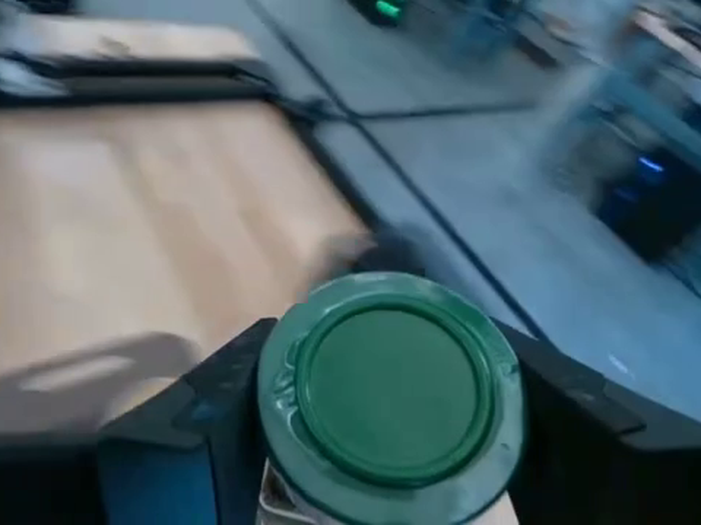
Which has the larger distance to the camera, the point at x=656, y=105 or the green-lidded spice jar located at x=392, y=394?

The point at x=656, y=105.

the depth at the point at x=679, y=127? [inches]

97.1 in.

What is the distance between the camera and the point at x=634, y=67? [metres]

2.614 m.

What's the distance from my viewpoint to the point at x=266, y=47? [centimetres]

249.3 cm.

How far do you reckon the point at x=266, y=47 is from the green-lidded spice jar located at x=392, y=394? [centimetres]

272.3 cm.

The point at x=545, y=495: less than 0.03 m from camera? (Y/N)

N.

